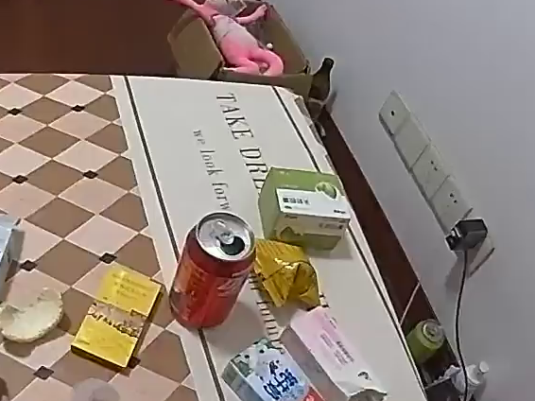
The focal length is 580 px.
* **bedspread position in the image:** Not in the image
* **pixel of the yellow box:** (118,320)
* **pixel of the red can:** (214,269)
